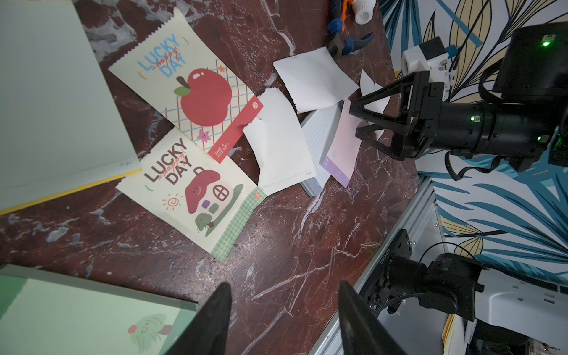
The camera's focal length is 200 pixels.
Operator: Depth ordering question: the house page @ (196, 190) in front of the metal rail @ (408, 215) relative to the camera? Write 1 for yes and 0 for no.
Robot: 1
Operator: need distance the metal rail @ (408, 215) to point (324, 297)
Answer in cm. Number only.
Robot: 32.5
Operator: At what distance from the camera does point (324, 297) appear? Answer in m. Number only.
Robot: 0.329
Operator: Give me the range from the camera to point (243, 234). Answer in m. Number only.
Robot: 0.248
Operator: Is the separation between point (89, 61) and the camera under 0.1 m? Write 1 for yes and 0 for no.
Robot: 0
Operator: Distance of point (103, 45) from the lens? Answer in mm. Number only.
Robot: 172
